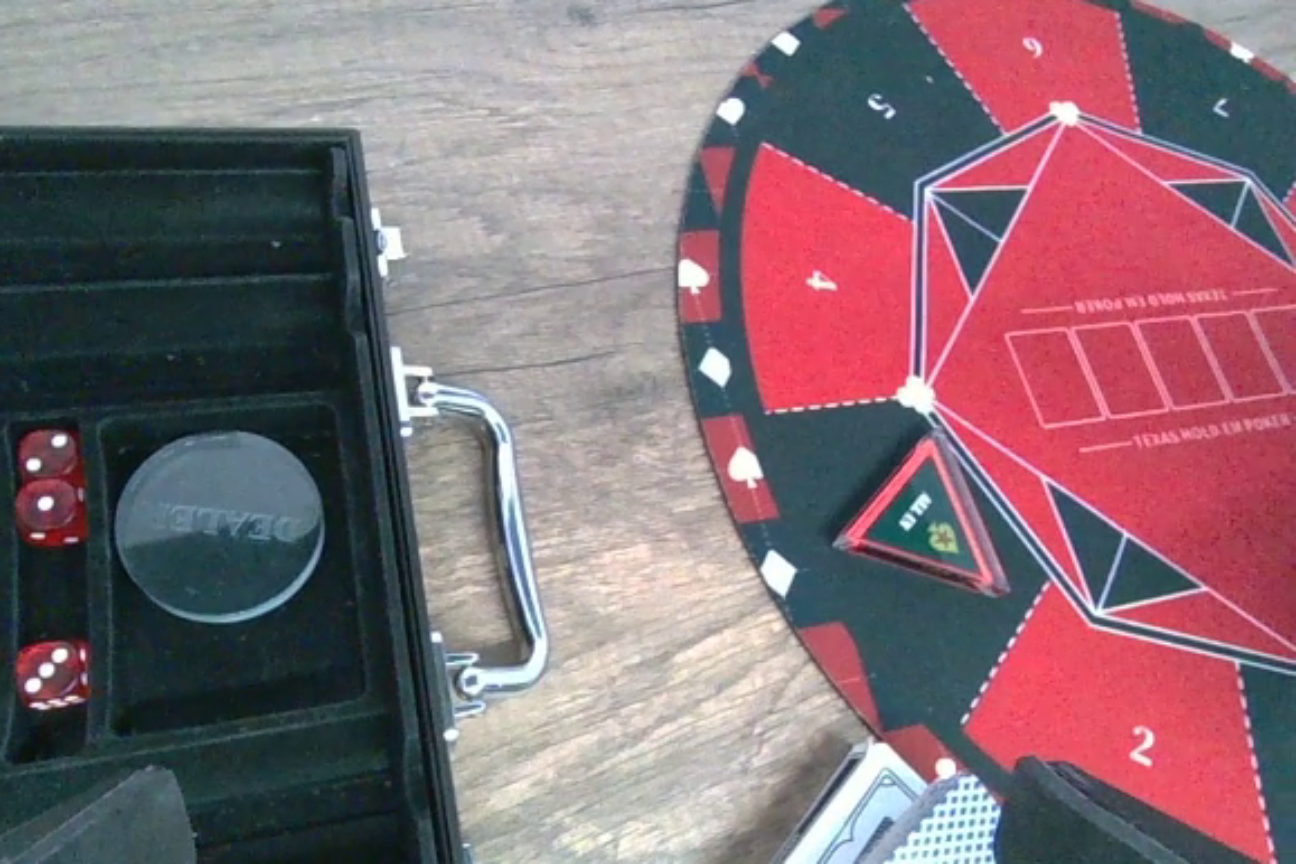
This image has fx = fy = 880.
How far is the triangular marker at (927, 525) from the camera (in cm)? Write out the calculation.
Physical size: about 6.2 cm
Edge pixels: (883, 487), (1005, 592)
Size in the image = sqrt((1005 - 883)^2 + (592 - 487)^2) = 161 px
Distance = focal length * physical size / size in the image = 880 * 6.2 / 161 = 33.9 cm
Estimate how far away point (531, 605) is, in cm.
28.7
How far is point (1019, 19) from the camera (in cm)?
46.4
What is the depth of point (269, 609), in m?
0.269
